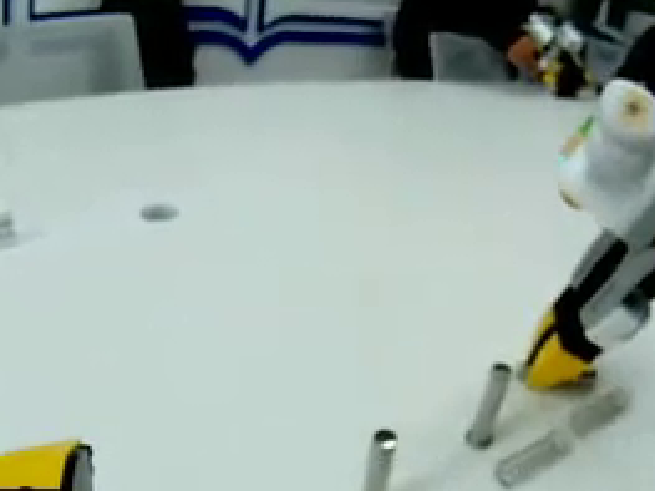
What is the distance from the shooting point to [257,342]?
0.367 meters

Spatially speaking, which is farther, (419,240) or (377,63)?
(377,63)

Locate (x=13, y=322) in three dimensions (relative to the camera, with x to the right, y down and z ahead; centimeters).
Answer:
(-23.8, 6.2, 34.6)

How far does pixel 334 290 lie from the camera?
43.6 centimetres

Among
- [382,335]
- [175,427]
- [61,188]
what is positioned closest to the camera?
[175,427]

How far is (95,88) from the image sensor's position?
103.9cm

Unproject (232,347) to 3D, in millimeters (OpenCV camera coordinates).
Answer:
(-66, 71, 359)

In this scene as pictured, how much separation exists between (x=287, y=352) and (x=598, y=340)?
0.205 metres

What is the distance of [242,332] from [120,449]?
0.133m

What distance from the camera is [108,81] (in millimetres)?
1059

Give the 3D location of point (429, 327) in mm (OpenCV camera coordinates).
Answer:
(78, 64, 397)

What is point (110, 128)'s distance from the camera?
2.558ft

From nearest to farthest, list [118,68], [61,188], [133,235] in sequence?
[133,235], [61,188], [118,68]

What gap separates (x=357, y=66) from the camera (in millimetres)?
2596

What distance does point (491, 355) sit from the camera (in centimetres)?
37.1

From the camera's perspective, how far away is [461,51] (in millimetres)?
1454

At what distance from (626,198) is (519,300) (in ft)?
0.686

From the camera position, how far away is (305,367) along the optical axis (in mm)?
349

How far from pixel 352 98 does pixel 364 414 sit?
2.894ft

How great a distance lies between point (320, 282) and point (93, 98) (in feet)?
2.487

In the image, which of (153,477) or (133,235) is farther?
(133,235)

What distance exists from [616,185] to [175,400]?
28.3cm

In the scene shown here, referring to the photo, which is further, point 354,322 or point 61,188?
point 61,188
